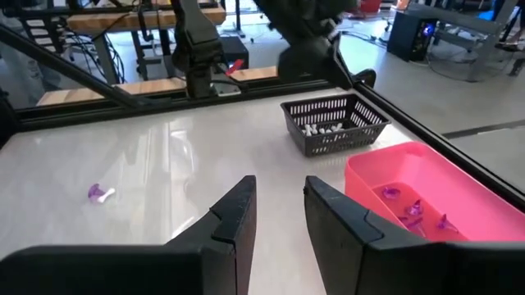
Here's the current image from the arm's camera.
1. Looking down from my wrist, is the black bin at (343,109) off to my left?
No
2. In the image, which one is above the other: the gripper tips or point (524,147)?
Point (524,147)
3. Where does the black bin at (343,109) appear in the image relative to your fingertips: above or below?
Above
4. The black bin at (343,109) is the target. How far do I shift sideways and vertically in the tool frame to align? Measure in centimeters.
Right 14.7cm, down 5.7cm
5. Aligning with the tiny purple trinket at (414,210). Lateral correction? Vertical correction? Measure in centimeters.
Right 18.8cm, down 14.2cm
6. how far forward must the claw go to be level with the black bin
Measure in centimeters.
Approximately 41.1cm
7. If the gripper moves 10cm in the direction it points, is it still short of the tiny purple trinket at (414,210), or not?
Yes
